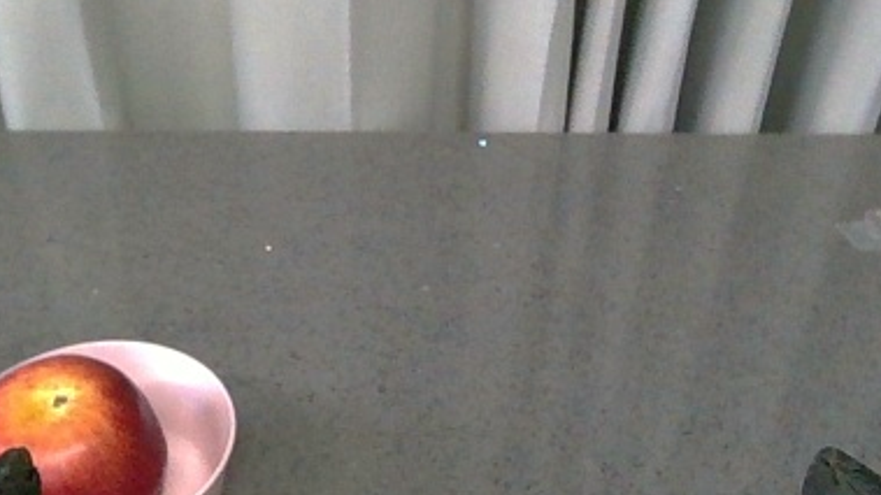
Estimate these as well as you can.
In which direction and by how much should the end effector translate sideways to align with the apple in m?
The lateral move that lines the hand up with the apple is 0.108 meters left.
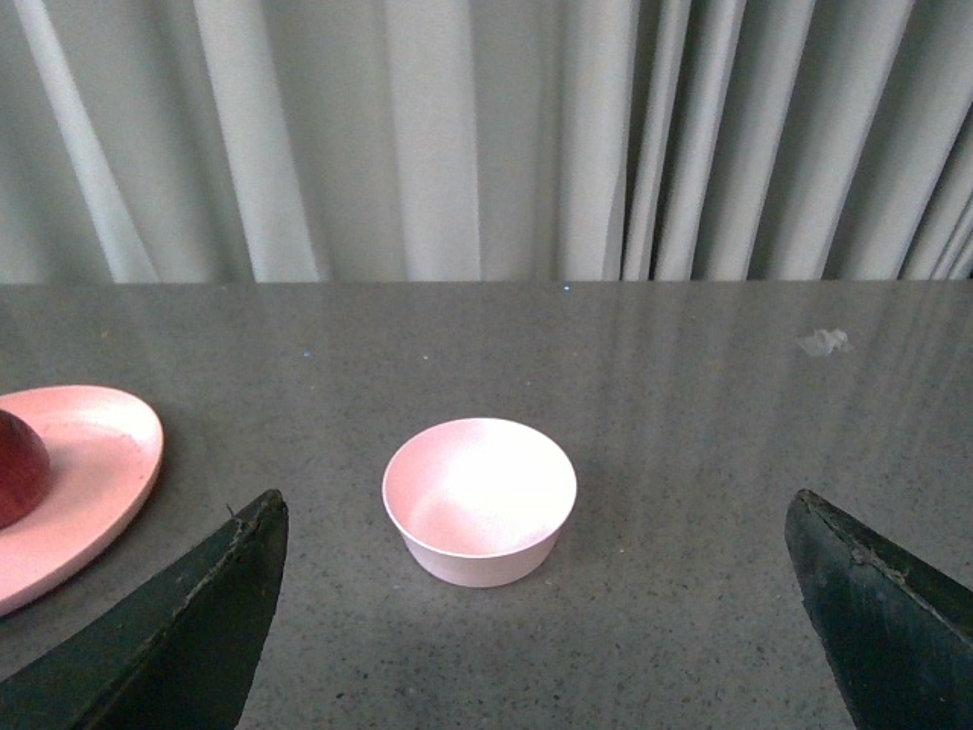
In which direction and by how much should the end effector translate sideways to align with the apple in m?
The lateral move that lines the hand up with the apple is 0.320 meters left.
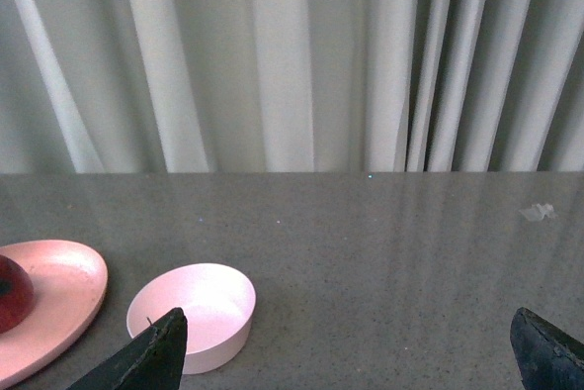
In which direction and by how much should the end effector translate sideways to align with the apple in m?
The lateral move that lines the hand up with the apple is 0.319 meters left.
